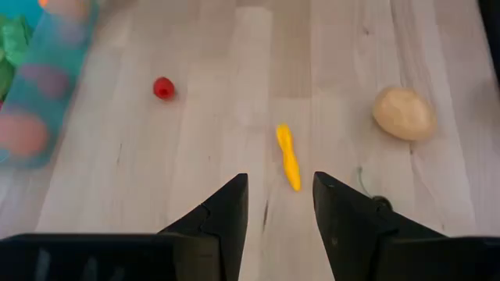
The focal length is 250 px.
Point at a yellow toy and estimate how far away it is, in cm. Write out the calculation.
Pixel: (283, 133)
Edge pixels: (281, 124), (296, 190)
Size in the image = sqrt((296 - 281)^2 + (190 - 124)^2) = 68 px
Actual size: about 6.8 cm
Depth = focal length * actual size / size in the image = 250 * 6.8 / 68 = 25.0 cm
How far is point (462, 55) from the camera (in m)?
0.275
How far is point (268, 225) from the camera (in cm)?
23.6
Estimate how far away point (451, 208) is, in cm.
22.7
